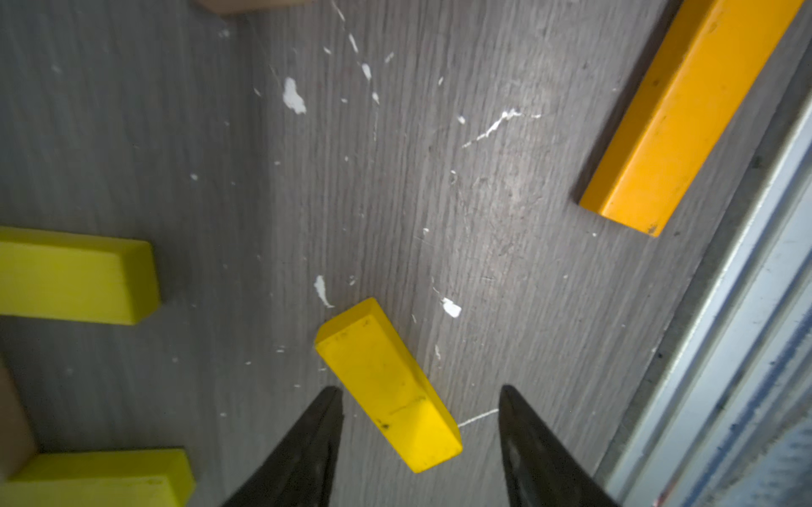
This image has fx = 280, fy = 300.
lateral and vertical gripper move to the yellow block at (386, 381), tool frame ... Left: 1.2 centimeters and down: 2.0 centimeters
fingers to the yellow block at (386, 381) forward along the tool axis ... 2.5 centimeters
